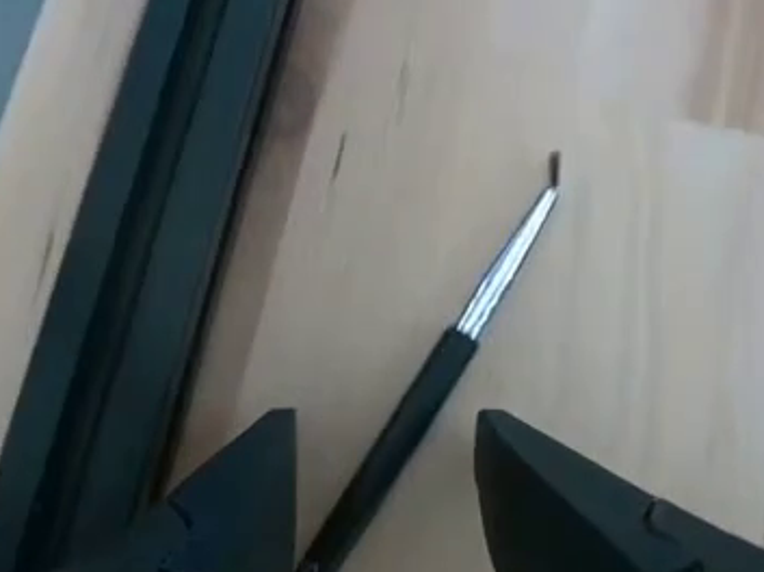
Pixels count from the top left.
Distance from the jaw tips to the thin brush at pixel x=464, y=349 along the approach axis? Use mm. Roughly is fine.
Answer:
5 millimeters
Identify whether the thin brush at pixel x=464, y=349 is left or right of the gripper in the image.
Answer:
right
